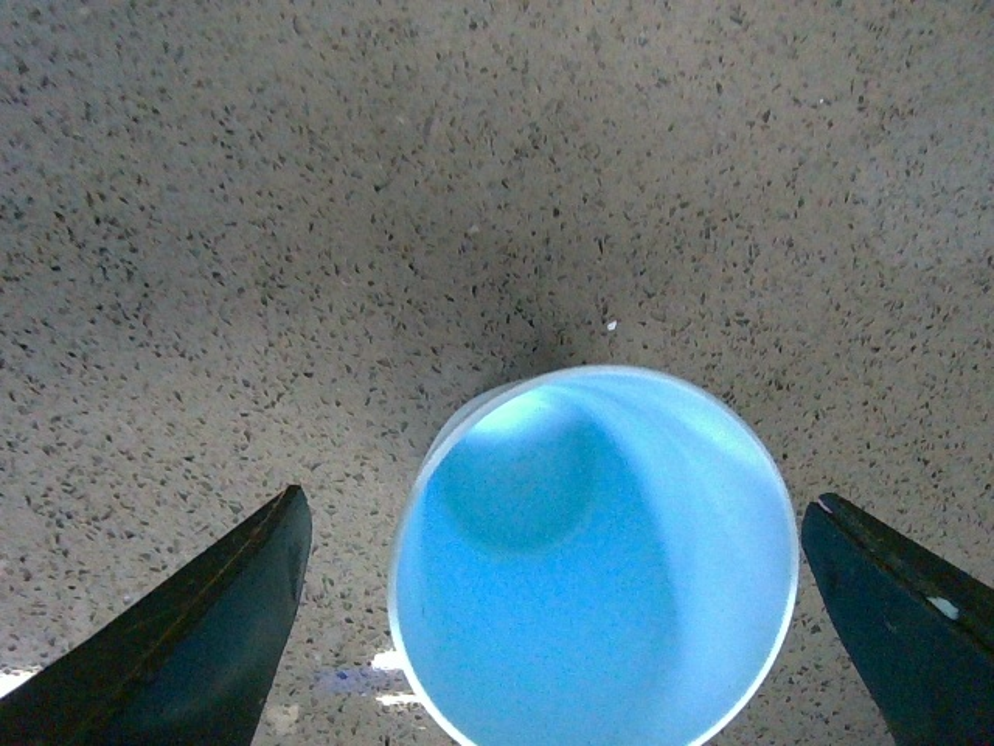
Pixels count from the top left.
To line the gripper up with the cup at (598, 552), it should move 20 mm to the right and 60 mm down.
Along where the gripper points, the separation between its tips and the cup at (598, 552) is 50 mm.
